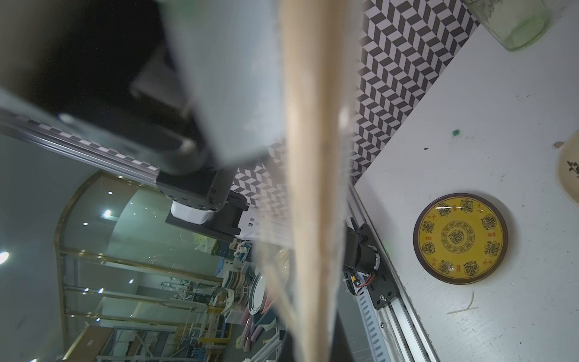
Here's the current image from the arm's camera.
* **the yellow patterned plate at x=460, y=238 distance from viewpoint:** 34.8 cm.
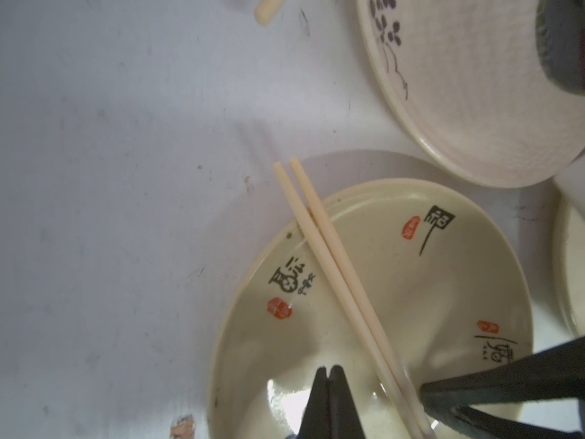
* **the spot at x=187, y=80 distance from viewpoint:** 10.4 cm.
